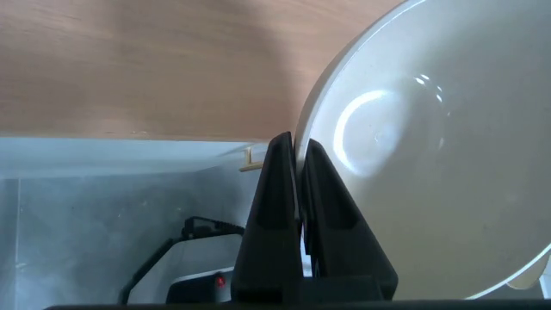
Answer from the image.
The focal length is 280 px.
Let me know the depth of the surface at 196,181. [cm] 91.2
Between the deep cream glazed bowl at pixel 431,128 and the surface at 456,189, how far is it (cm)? 4.2
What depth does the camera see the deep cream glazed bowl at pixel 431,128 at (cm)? 17.5
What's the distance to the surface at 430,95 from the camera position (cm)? 16.6
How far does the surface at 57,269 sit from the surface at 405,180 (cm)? 88.9
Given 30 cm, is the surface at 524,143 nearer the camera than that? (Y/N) Y
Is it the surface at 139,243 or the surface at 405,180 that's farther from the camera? surface at 139,243
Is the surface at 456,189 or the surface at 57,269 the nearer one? surface at 456,189
